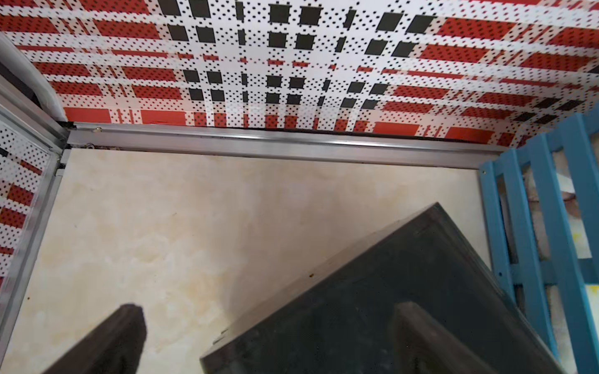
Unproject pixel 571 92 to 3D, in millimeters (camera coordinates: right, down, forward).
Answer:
(338, -115, 389)

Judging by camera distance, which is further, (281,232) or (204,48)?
(281,232)

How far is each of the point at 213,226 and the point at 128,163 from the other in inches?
5.86

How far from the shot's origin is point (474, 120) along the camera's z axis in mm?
452

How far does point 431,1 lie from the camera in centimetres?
26.0

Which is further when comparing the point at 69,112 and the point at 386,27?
the point at 69,112

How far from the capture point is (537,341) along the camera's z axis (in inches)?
7.71

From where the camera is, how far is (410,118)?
17.47 inches

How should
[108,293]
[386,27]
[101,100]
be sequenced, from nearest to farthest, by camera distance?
[386,27], [108,293], [101,100]

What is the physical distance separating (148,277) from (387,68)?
0.38 m

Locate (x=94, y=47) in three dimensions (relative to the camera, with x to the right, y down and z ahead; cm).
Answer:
(-24.4, -15.6, 29.4)

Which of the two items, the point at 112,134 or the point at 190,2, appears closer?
the point at 190,2

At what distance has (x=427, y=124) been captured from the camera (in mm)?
453

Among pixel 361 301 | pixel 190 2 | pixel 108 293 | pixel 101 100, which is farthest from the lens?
pixel 101 100

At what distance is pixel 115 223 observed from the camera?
34.1 centimetres

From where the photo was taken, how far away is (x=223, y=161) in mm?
387

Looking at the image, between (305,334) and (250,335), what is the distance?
31 millimetres

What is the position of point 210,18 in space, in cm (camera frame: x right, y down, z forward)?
(-9.2, -16.3, 26.7)

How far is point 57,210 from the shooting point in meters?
0.33

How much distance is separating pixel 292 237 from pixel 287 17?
9.54 inches

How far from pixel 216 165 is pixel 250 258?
12.9cm

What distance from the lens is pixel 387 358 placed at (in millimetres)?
170

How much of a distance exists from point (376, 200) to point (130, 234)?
328 millimetres
